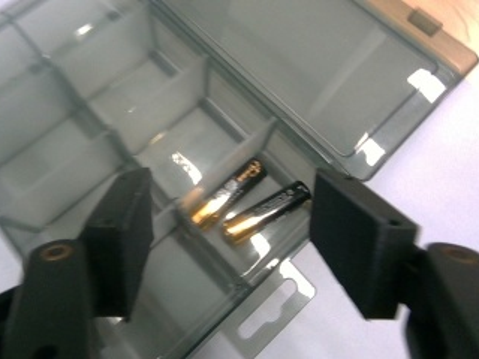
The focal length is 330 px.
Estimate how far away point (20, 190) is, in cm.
18.6
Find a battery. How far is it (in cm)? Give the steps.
Pixel: (285, 201)
Endpoints: (225, 236), (307, 189)
Size in the image = sqrt((307 - 225)**2 + (236 - 189)**2) = 95 px
True size ~ 5.2 cm
Depth = focal length * true size / size in the image = 330 * 5.2 / 95 = 18.1 cm
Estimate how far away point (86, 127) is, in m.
0.198
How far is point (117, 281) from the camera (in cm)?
6.9
